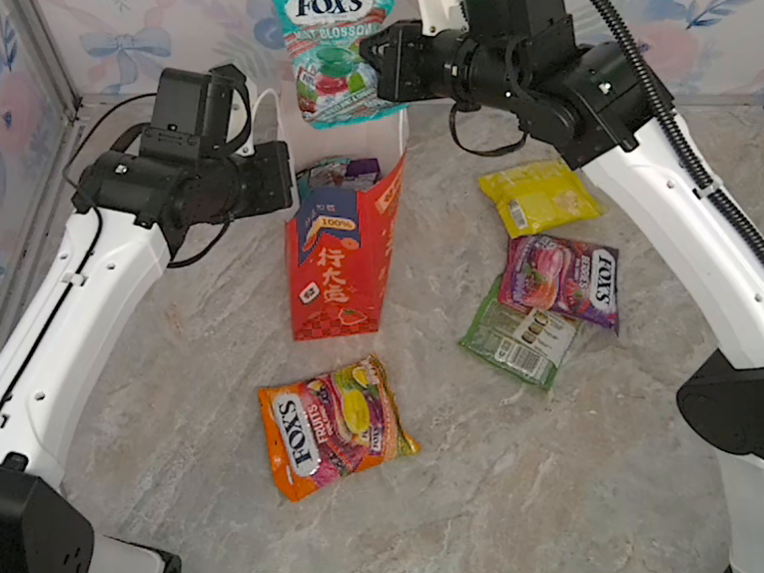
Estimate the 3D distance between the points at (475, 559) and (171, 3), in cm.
85.6
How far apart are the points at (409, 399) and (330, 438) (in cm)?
11.6
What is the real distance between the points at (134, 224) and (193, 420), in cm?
46.3
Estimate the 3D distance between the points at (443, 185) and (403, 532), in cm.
49.4
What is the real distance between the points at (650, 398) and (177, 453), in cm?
57.2
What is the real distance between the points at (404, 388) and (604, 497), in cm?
25.7
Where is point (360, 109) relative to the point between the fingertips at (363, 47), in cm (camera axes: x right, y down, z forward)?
-0.4, 5.5, 4.4
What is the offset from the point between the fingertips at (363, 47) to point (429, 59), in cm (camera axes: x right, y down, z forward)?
5.8, 2.7, -9.6
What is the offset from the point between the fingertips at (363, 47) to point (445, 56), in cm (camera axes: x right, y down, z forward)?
7.0, 2.6, -10.7
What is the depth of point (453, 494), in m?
0.840
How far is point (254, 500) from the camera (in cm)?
83.7
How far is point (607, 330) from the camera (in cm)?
95.8
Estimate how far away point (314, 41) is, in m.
0.741
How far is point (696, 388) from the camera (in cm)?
54.6
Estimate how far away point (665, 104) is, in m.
0.514
